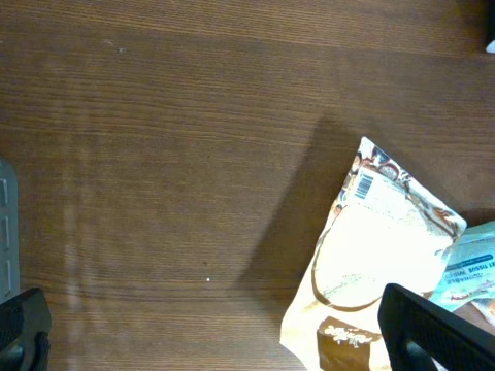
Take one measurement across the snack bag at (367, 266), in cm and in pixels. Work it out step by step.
Actual span ~ 11.3 cm
Edge pixels: (317, 244), (423, 292)
Span in pixels = sqrt((423 - 317)**2 + (292 - 244)**2) = 116 px
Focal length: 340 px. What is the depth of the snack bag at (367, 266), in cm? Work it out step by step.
Distance = focal length * actual span / span in pixels = 340 * 11.3 / 116 = 33.1 cm
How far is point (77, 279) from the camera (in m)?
0.326
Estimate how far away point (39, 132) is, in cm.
32.1
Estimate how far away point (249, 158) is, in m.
0.338
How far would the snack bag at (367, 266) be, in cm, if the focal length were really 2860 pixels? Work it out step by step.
Distance = focal length * actual span / span in pixels = 2860 * 11.3 / 116 = 278.6 cm
